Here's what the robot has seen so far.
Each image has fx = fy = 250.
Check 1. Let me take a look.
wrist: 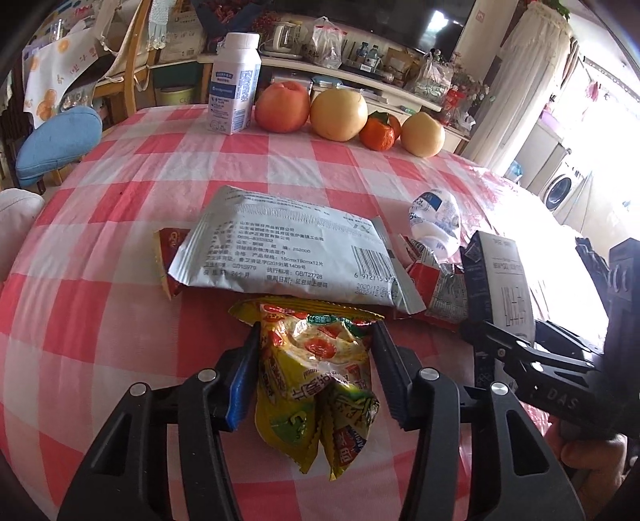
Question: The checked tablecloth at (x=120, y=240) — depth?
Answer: Looking through the camera, the checked tablecloth at (x=120, y=240) is about 5.4 in away.

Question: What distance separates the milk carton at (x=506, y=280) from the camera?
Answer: The milk carton at (x=506, y=280) is at a depth of 5.7 in.

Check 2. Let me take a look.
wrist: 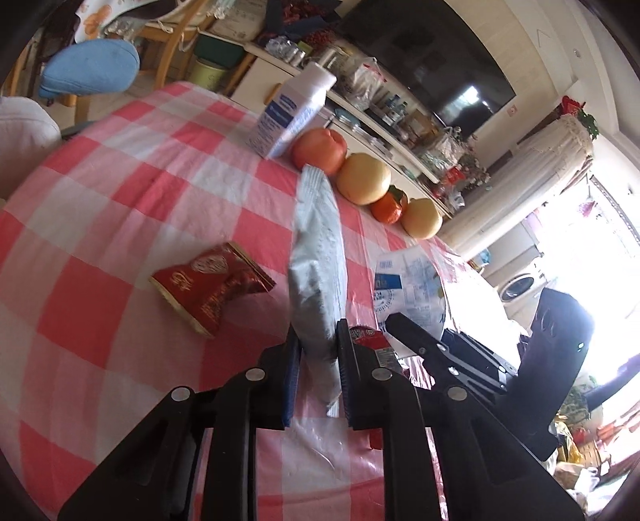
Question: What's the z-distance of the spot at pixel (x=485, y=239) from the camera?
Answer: From where the picture was taken, the spot at pixel (x=485, y=239) is about 63.6 in away.

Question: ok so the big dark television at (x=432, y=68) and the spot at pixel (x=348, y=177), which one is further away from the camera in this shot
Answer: Between the big dark television at (x=432, y=68) and the spot at pixel (x=348, y=177), the object deeper in the scene is the big dark television at (x=432, y=68).

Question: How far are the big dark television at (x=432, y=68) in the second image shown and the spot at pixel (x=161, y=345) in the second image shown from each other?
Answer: The vector from the big dark television at (x=432, y=68) in the second image shown to the spot at pixel (x=161, y=345) in the second image shown has a length of 70.4 in.

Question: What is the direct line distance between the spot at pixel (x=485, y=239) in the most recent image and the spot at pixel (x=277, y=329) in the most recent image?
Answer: As the crow flies, the spot at pixel (x=485, y=239) in the most recent image to the spot at pixel (x=277, y=329) in the most recent image is 77.5 in.

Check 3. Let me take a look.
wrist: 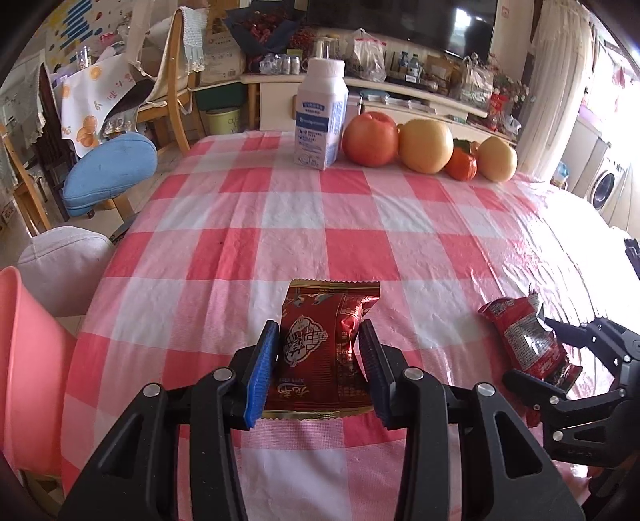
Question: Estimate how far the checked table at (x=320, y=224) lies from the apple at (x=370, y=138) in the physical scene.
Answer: Between the apple at (x=370, y=138) and the checked table at (x=320, y=224), the distance is 5.4 in.

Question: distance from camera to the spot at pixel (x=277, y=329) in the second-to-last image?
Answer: The spot at pixel (x=277, y=329) in the second-to-last image sits 6.8 in from the camera.

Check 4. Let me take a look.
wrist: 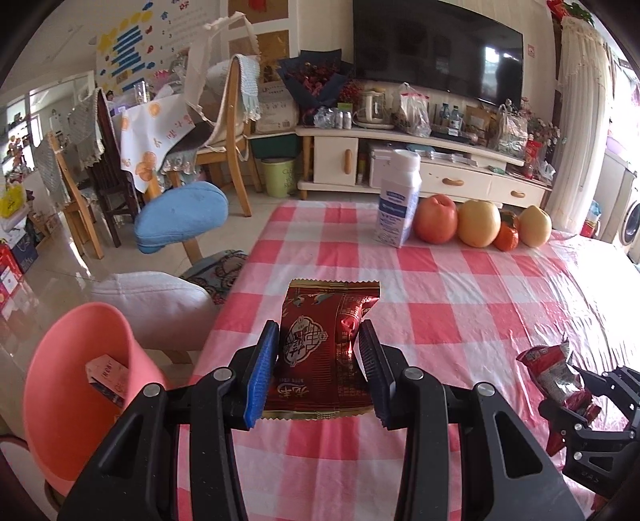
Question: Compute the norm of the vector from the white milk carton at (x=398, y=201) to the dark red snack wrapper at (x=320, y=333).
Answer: Taking depth into account, the white milk carton at (x=398, y=201) and the dark red snack wrapper at (x=320, y=333) are 10.0 in apart.

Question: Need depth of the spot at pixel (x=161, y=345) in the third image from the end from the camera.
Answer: The z-distance from the camera to the spot at pixel (x=161, y=345) in the third image from the end is 4.5 in.

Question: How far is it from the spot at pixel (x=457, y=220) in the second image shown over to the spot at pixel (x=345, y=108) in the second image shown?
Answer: The 3D distance between the spot at pixel (x=457, y=220) in the second image shown and the spot at pixel (x=345, y=108) in the second image shown comes to 46.7 in.

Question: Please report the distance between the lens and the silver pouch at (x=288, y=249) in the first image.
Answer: The silver pouch at (x=288, y=249) in the first image has a depth from the camera of 4.9 in.

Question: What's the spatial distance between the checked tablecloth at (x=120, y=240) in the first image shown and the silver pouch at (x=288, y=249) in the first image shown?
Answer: Measured in 3D, the distance from the checked tablecloth at (x=120, y=240) in the first image shown to the silver pouch at (x=288, y=249) in the first image shown is 5.3 in.

